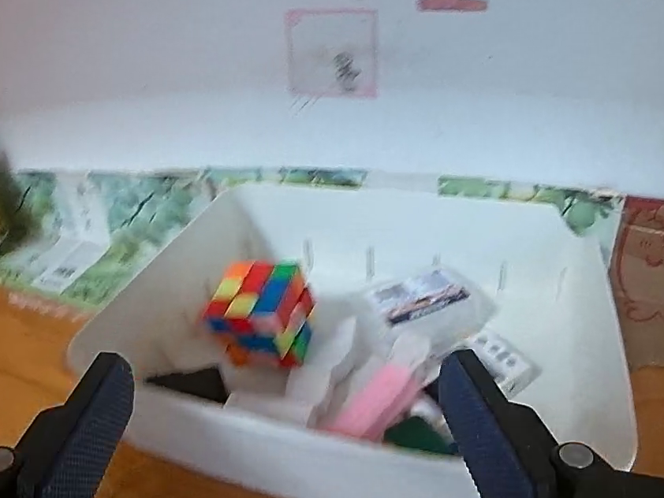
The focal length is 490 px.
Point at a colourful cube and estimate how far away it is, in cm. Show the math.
Pixel: (261, 306)
Opposite edges: (205, 308), (308, 317)
Apparent size = sqrt((308 - 205)^2 + (317 - 308)^2) = 103 px
Actual size: about 7.0 cm
Depth = focal length * actual size / apparent size = 490 * 7.0 / 103 = 33.3 cm
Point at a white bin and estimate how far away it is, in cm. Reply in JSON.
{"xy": [546, 277], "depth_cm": 36.8}
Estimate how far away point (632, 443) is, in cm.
15.7
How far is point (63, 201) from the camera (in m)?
0.556
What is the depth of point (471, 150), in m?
0.354
